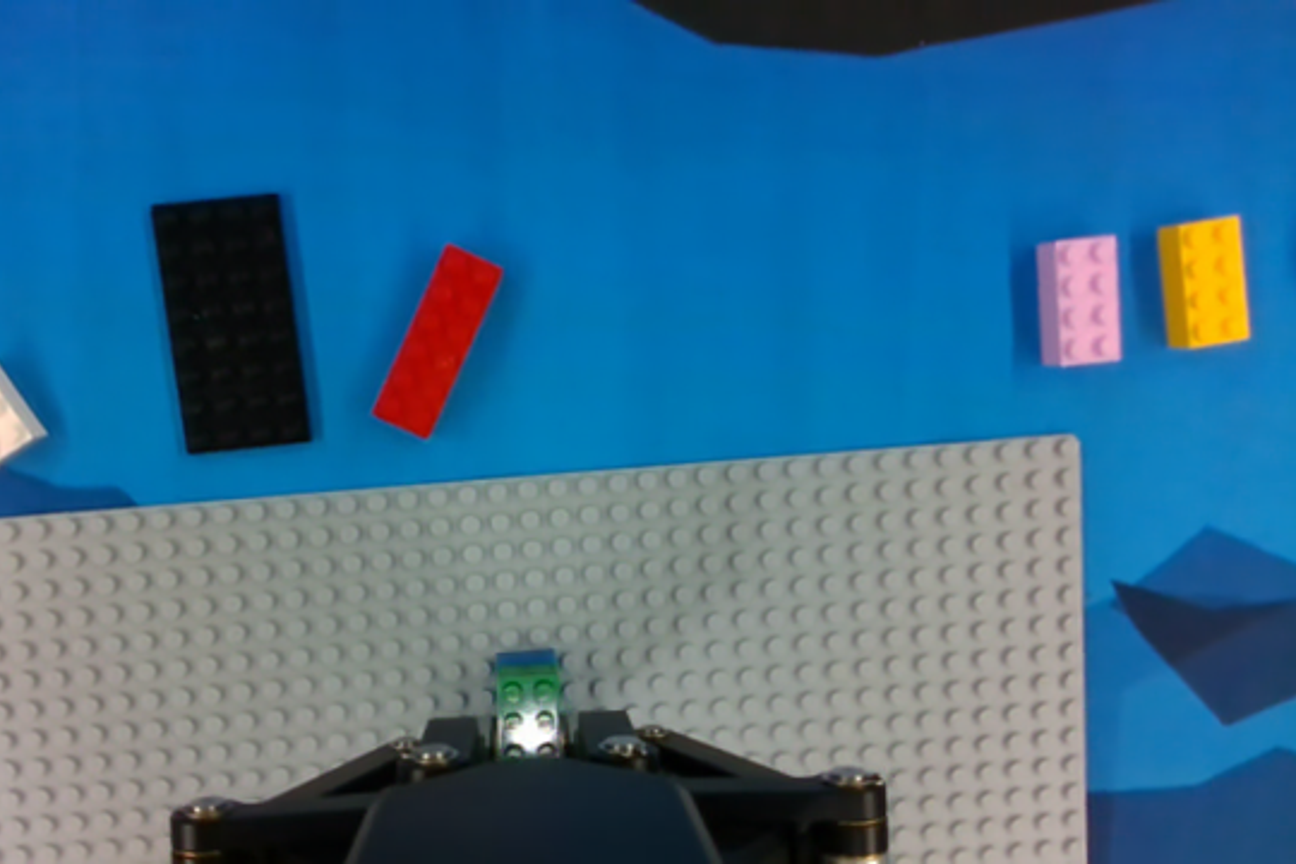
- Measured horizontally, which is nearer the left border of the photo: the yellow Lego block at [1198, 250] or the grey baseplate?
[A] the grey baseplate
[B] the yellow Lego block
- [A] the grey baseplate
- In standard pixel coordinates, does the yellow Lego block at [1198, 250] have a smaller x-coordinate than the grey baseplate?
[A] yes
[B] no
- [B] no
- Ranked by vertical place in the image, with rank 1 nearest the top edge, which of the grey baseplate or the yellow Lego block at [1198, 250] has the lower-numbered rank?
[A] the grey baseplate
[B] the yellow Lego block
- [B] the yellow Lego block
